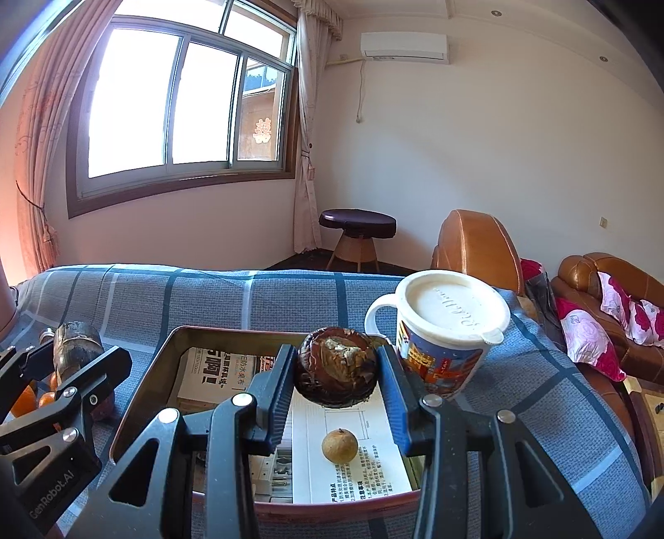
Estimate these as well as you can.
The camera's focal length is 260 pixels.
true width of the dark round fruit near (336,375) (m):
0.04
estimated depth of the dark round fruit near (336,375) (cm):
10
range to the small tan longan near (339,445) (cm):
15
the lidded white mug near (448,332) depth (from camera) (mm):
159
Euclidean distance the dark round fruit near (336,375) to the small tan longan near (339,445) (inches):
3
